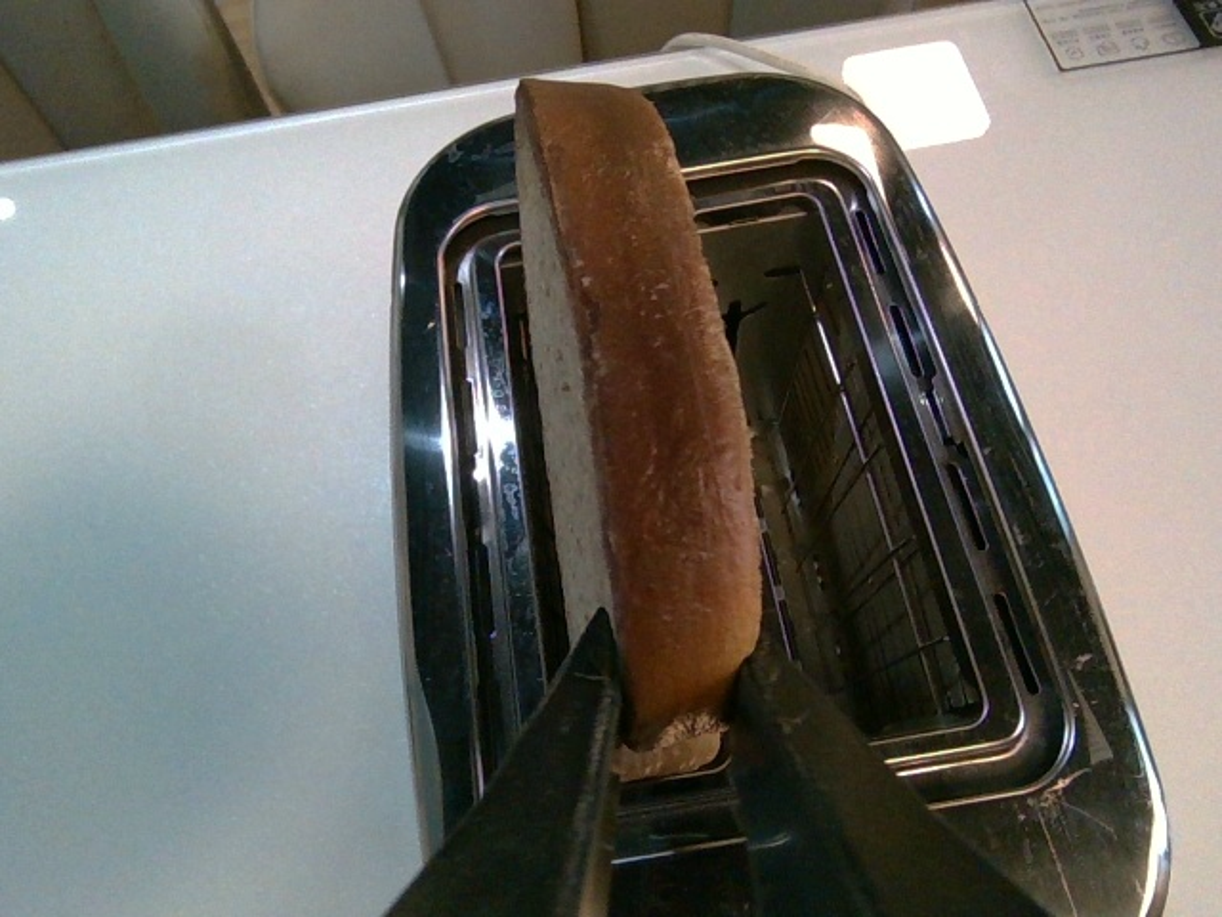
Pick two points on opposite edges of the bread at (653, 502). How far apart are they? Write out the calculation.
Physical size ≈ 8.6 cm
Edge pixels: (601, 86), (683, 740)
Size in pixels = √((683 − 601)² + (740 − 86)²) = 659 px
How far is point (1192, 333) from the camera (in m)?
0.401
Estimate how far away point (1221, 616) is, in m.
0.342
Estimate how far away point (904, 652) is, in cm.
19.6
